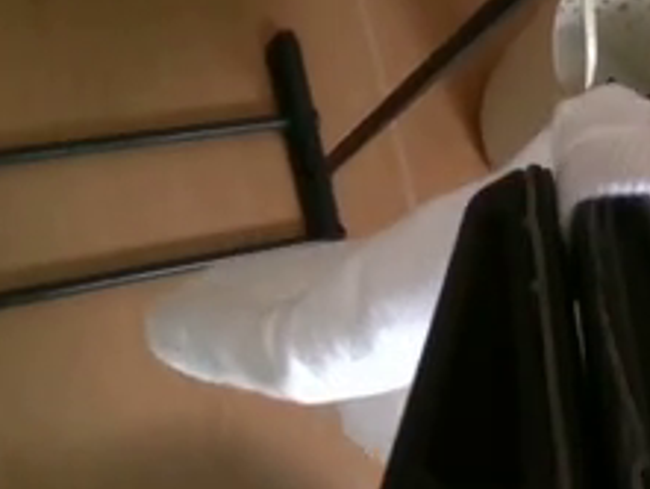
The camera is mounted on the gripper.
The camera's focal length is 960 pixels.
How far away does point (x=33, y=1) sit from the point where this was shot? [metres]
About 1.25 metres from the camera.
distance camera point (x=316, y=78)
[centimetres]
Depth: 133 centimetres.
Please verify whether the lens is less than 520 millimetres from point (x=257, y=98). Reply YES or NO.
NO
